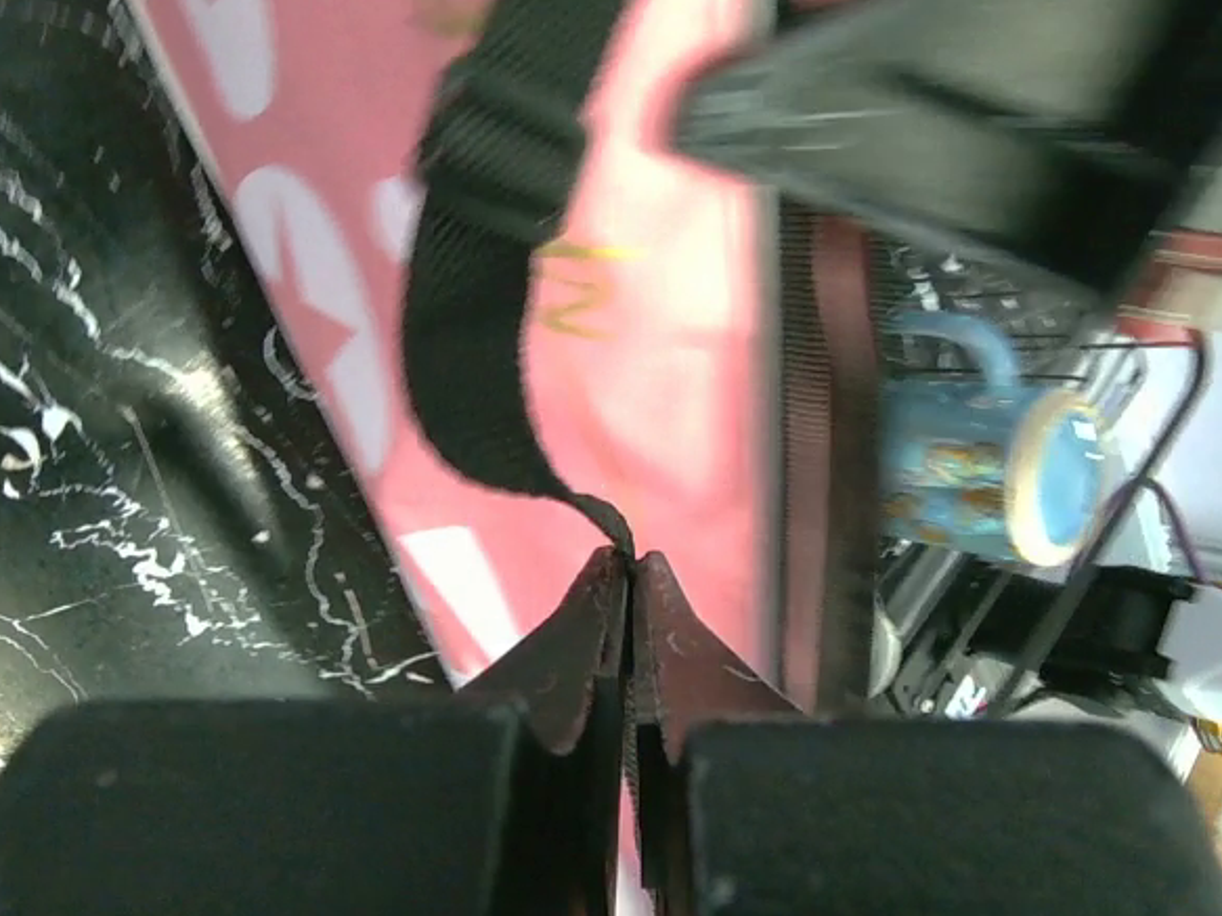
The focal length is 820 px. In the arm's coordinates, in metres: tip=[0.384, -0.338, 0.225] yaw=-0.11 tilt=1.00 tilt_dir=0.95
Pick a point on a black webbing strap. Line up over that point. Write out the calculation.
Black webbing strap: pixel (502, 145)
Spot straight below the gripper: (308, 488)
Error right in the image: about -0.024 m (as if seen from straight overhead; perspective puts the point's pixel right of the landing spot)
Error up in the image: about 0.072 m
Image right, in the arm's axes = (cos(yaw), sin(yaw)) = (cos(-0.11), sin(-0.11)) = (0.994, -0.110)
Image up, in the arm's axes = (-sin(yaw), cos(yaw)) = (0.110, 0.994)
Move = error right * image right + error up * image up = -0.024 * (0.994, -0.110) + 0.072 * (0.110, 0.994) = (-0.016, 0.074) m
Goal = tip + move = (0.384, -0.338) + (-0.016, 0.074) = (0.368, -0.264) m
Distance to move = sqrt((-0.016)^2 + 0.074^2) = 0.076 m
Lined up already (within 0.02 m)? 0.076 >= 0.02, so no
